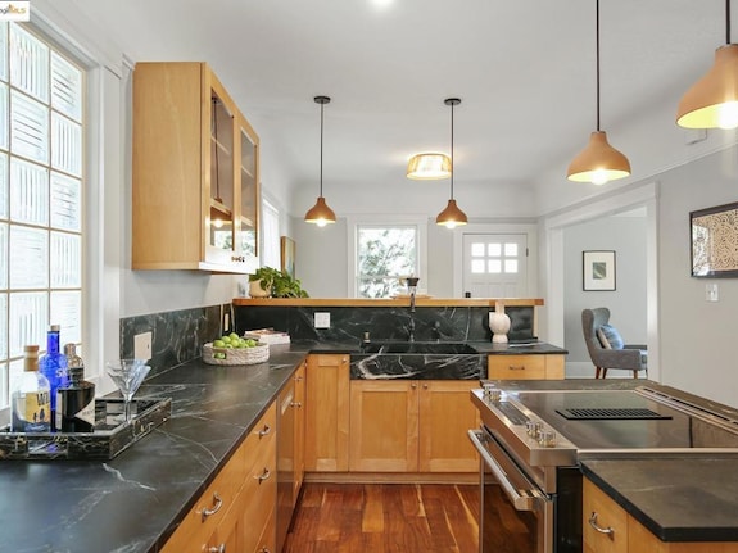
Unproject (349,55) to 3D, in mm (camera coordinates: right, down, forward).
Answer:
(-109, -1257, 2830)

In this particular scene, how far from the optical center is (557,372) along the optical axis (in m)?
3.08

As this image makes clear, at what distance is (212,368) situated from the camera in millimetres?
2466

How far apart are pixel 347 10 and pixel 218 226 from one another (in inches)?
46.9

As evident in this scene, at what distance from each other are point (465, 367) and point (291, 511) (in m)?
1.29

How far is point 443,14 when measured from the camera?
94.2 inches

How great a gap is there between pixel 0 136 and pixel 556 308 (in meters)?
5.65

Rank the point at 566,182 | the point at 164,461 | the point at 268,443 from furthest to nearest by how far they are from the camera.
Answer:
the point at 566,182 > the point at 268,443 > the point at 164,461

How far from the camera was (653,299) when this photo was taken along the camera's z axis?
12.6 feet

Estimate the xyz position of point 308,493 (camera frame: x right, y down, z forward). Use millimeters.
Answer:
(-367, 1322, 3031)

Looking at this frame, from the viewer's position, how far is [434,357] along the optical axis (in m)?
3.07

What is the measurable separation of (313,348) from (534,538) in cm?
208

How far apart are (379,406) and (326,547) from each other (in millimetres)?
898

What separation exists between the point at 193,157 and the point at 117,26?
1.82 feet

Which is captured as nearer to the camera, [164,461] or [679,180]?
[164,461]

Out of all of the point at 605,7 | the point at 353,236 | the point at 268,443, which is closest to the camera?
the point at 268,443

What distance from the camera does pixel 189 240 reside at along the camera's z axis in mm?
1976

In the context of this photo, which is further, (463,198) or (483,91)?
(463,198)

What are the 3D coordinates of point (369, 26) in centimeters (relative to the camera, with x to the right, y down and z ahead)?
(0, -126, 251)

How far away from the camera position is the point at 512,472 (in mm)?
1463

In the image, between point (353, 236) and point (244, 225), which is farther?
point (353, 236)

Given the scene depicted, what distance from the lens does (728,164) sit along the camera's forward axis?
3099 mm

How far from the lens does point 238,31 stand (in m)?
2.56
